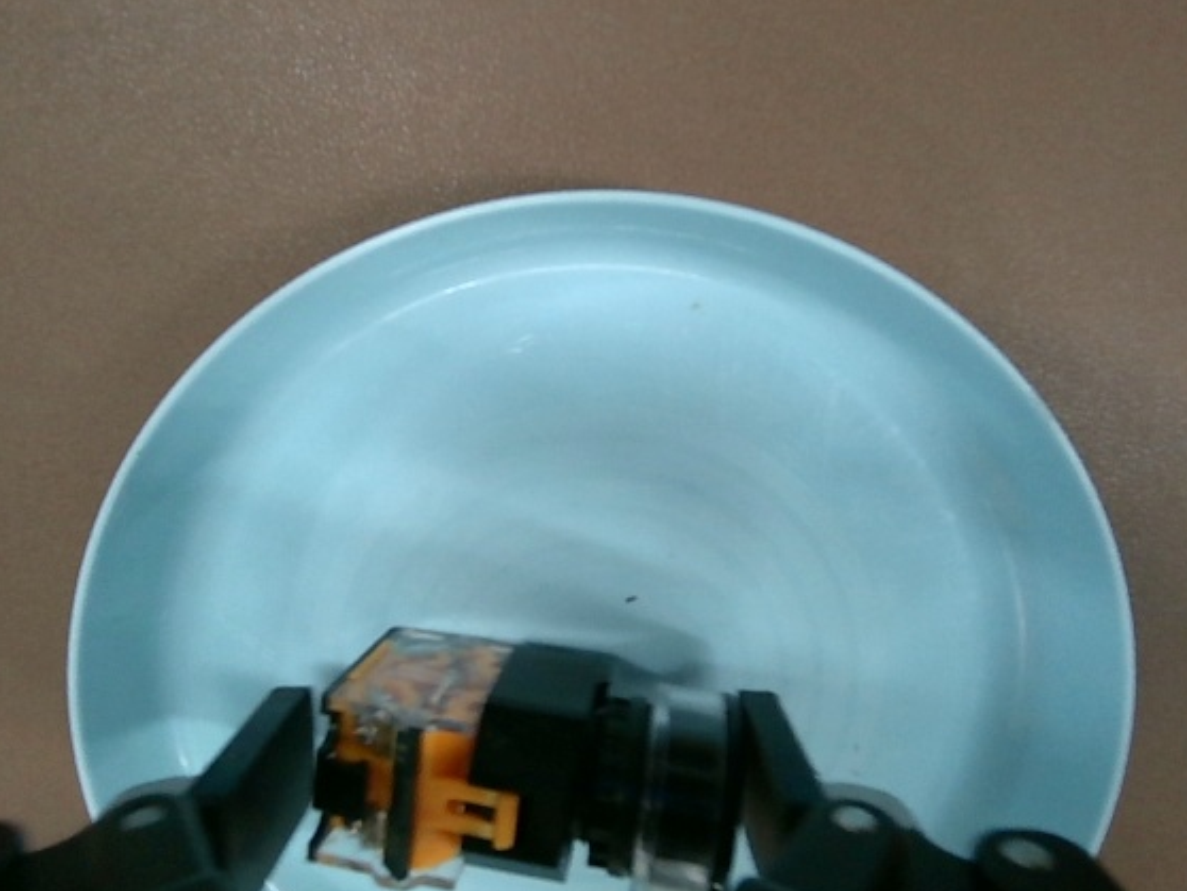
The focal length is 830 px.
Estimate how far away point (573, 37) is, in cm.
14.0
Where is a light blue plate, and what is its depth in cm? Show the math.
Position in the image: (664, 430)
Opposite edges: (112, 490), (1108, 535)
Apparent span = √((1108 − 112)² + (535 − 490)²) = 997 px
Real span ≈ 16.6 cm
Depth = focal length × real span / apparent span = 830 × 16.6 / 997 = 13.8 cm
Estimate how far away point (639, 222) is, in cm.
13.3
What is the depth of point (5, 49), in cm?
14.0
